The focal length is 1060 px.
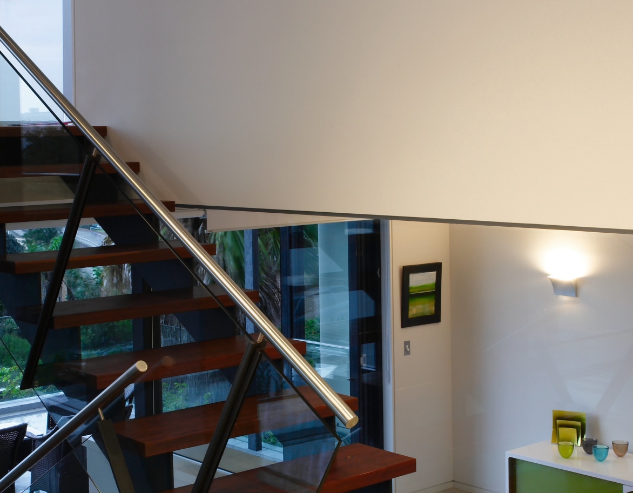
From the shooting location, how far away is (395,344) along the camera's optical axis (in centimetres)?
466

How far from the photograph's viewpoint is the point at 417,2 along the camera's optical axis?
4.24m

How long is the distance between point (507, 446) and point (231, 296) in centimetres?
146

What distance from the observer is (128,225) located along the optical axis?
3.95 m

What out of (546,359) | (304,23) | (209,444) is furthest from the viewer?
(304,23)

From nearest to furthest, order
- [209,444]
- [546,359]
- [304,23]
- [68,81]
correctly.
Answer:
[209,444]
[546,359]
[304,23]
[68,81]

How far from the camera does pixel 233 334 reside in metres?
3.27

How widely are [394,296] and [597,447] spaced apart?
116 cm

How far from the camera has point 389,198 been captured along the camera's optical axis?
440cm

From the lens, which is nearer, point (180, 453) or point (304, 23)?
point (180, 453)

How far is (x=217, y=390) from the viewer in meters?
3.23

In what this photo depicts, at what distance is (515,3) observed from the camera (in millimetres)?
3891

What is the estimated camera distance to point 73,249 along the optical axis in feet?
13.3

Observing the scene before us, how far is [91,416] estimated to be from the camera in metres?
3.50

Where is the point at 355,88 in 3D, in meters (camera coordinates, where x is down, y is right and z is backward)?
(-0.66, 0.16, -4.53)

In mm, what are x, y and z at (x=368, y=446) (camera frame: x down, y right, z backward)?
(891, 233, -4678)

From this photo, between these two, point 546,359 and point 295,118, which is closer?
point 546,359

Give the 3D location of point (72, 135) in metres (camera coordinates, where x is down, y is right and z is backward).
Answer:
(-0.43, -0.95, -4.14)

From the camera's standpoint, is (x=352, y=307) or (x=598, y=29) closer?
(x=598, y=29)

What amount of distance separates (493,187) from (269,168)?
4.23ft

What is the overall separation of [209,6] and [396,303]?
5.76 ft

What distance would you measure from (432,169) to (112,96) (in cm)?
229

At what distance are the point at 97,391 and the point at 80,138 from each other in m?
1.00
